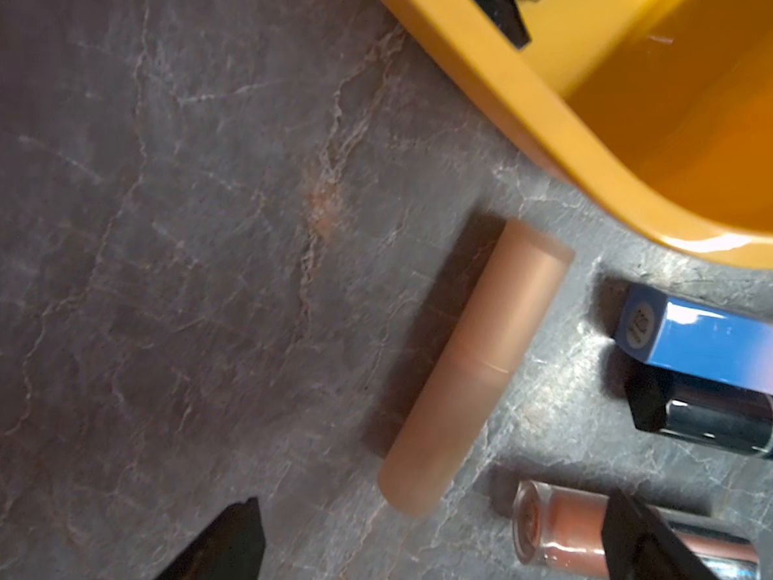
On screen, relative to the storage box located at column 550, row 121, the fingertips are lower.
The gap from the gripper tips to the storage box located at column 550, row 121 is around 80 millimetres.
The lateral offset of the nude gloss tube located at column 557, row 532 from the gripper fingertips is 37 millimetres to the right.
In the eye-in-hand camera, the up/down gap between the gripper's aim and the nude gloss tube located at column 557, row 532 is 37 millimetres down.
